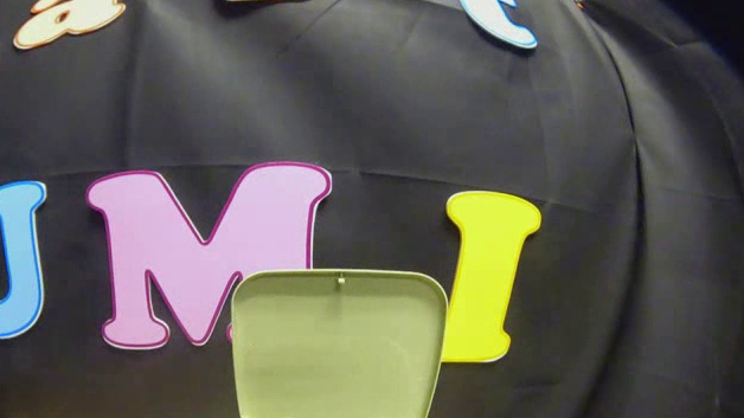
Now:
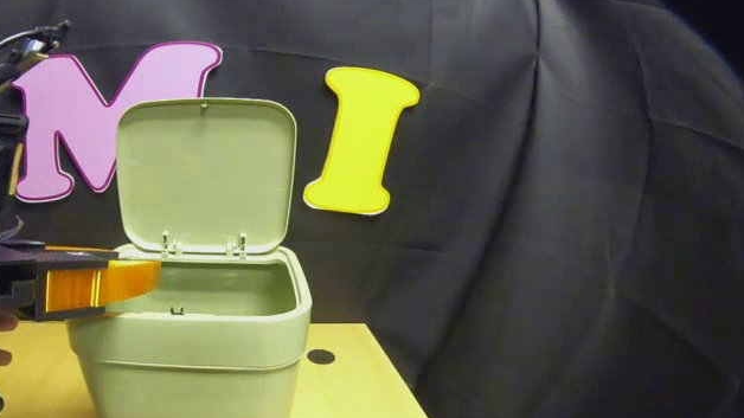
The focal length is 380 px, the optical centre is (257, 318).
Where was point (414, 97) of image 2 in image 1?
[535, 221]
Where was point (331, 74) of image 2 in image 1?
[452, 202]
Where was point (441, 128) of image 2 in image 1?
[558, 250]
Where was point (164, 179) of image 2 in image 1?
[288, 365]
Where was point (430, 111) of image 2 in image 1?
[549, 234]
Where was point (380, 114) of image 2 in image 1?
[504, 247]
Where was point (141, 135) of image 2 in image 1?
[265, 312]
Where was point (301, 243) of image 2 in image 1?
hidden
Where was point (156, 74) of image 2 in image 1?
[259, 205]
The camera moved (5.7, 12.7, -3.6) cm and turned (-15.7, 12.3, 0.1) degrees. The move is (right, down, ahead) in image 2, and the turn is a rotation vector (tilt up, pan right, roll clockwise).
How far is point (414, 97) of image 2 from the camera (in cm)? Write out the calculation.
Same point in image 1: (535, 221)
Lens distortion: too large to triangulate
Depth ≈ 49.2 cm
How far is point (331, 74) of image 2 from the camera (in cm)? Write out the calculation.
Same point in image 1: (452, 202)
Lens distortion: too large to triangulate
Depth ≈ 46.9 cm
